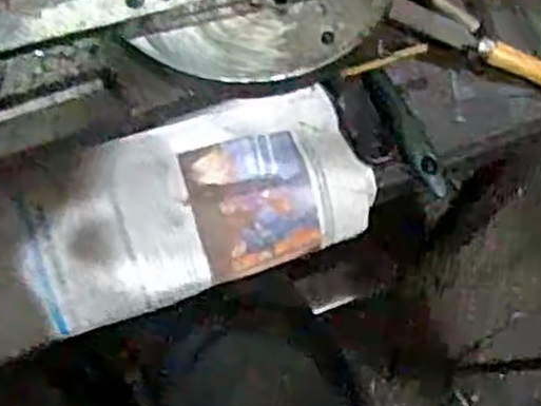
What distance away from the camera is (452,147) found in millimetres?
612

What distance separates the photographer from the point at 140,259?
0.55 meters

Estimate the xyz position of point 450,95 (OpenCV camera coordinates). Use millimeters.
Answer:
(134, -80, 607)

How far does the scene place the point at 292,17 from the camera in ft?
1.50

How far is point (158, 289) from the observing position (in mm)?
555

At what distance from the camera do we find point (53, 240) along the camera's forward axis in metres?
0.53

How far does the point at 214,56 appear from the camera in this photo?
458 millimetres

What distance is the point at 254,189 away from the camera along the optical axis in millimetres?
548

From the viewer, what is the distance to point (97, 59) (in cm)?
50.1

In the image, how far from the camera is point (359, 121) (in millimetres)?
579
